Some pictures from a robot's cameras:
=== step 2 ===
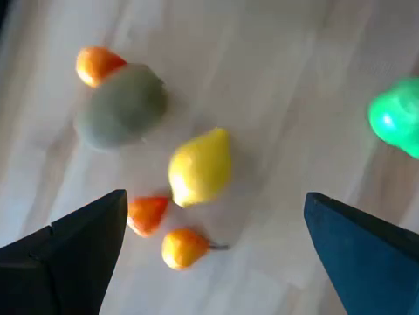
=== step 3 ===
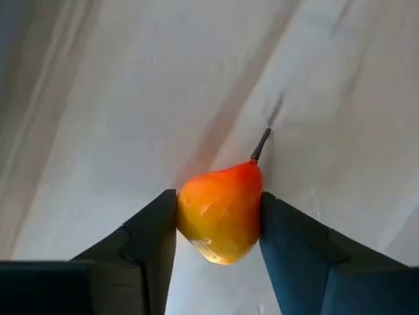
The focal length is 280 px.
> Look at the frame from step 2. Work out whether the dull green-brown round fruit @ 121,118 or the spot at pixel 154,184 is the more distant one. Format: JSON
{"estimate": "spot at pixel 154,184"}
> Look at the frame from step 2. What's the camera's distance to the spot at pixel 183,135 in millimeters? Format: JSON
{"estimate_mm": 231}
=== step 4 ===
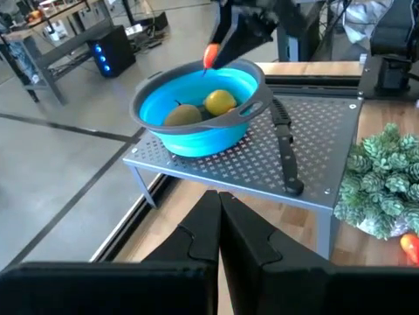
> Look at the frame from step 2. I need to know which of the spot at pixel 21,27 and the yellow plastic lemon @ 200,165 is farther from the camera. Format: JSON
{"estimate": "spot at pixel 21,27"}
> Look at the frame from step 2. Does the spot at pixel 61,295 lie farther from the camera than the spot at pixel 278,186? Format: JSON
{"estimate": false}
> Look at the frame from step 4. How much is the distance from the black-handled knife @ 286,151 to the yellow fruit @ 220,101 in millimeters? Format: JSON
{"estimate_mm": 140}
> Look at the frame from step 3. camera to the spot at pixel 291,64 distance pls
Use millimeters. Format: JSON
{"estimate_mm": 107}
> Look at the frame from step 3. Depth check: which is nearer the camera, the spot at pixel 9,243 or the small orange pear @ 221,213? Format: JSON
{"estimate": "small orange pear @ 221,213"}
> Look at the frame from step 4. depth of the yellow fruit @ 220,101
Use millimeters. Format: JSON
{"estimate_mm": 454}
